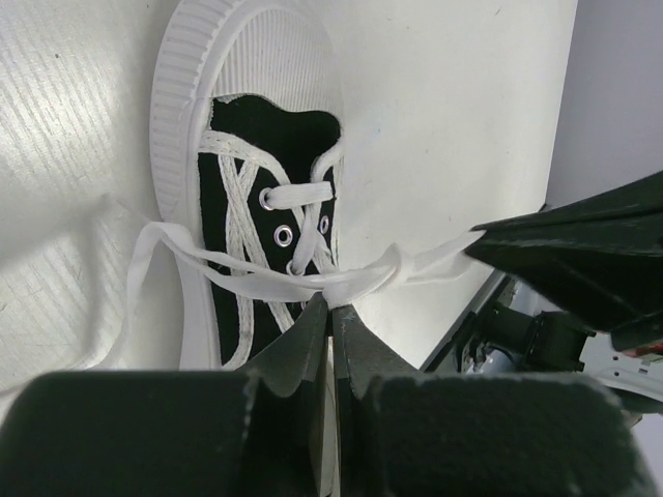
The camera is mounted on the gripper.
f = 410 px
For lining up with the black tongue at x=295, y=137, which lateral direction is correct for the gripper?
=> left
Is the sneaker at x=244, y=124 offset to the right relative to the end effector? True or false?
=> false
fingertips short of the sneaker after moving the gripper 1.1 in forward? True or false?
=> true
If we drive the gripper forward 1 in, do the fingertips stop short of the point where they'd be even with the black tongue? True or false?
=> true
